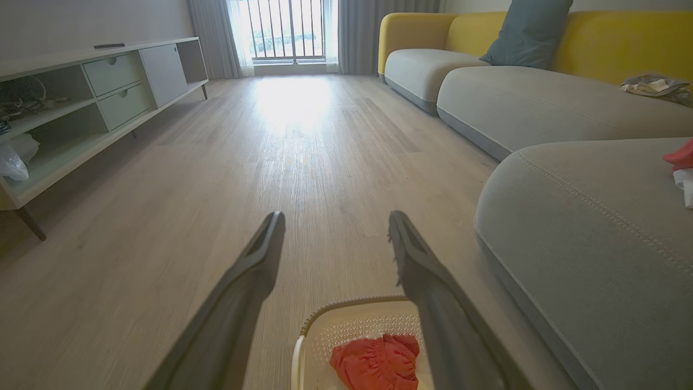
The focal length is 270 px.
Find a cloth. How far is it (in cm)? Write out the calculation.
Pixel: (371, 362)
Endpoints: (330, 361), (415, 361)
Apparent size = 415 - 330 = 85 px
Real size ≈ 15.5 cm
Depth = focal length * real size / apparent size = 270 * 15.5 / 85 = 49.2 cm
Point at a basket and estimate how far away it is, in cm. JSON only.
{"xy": [350, 320], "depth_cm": 48.5}
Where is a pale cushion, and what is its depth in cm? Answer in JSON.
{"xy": [417, 66], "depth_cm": 182.9}
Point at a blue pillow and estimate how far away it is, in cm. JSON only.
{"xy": [525, 45], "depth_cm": 141.5}
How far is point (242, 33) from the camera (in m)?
2.883
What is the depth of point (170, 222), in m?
0.877
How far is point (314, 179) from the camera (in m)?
1.108
